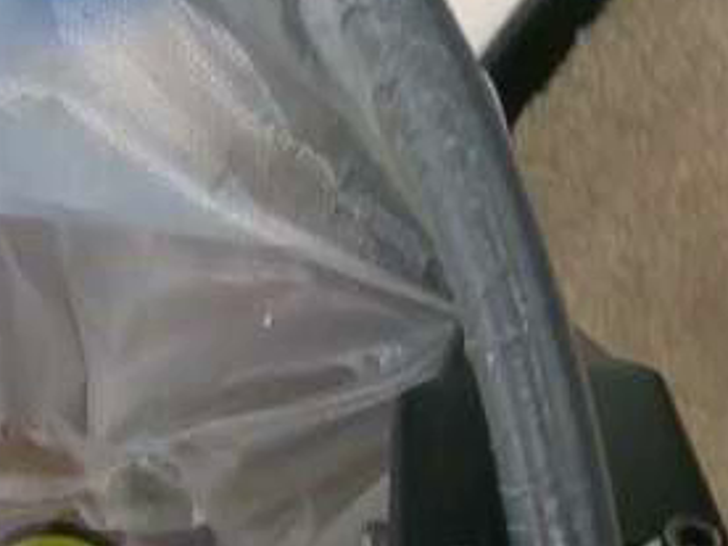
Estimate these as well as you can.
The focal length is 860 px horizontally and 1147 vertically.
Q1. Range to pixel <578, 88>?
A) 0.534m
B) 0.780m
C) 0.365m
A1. A

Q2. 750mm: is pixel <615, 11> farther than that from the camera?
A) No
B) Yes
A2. A

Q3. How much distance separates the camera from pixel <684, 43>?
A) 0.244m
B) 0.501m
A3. B

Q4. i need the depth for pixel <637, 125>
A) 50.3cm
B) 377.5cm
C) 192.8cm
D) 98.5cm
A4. A

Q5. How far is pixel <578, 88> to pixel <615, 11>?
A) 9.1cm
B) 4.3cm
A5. B

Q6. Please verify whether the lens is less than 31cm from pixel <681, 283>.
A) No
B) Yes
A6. A

